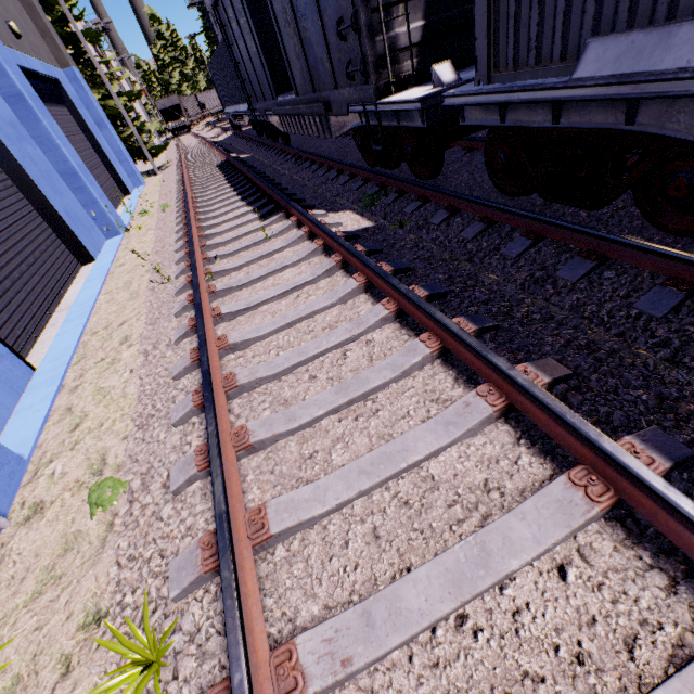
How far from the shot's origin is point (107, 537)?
106 inches

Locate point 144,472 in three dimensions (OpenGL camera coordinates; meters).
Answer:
(-1.78, -1.10, -3.05)

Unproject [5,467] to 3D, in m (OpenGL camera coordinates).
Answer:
(-3.27, -1.16, -3.33)

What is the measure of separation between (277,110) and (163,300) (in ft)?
25.5

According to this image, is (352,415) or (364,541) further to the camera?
(352,415)

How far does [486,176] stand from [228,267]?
4.68 metres

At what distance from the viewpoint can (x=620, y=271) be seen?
3.26m

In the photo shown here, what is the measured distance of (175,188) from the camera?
14.1 m

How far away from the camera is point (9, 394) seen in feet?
14.5

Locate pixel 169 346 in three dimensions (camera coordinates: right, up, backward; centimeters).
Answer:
(-232, 1, -454)

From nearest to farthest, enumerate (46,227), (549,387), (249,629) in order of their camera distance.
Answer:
(249,629)
(549,387)
(46,227)

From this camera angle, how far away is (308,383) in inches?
129

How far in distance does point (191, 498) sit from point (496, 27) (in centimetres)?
529

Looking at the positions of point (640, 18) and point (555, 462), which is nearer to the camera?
point (555, 462)

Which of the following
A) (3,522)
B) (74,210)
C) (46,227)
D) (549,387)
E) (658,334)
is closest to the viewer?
(549,387)

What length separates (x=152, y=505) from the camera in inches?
107

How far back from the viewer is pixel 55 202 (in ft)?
27.3

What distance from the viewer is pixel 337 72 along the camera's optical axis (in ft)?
20.5

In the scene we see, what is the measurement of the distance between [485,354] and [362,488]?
128 cm

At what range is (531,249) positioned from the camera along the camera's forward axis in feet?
13.0

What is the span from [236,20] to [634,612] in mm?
14776

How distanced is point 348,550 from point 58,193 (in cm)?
1104

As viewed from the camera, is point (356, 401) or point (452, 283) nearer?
point (356, 401)
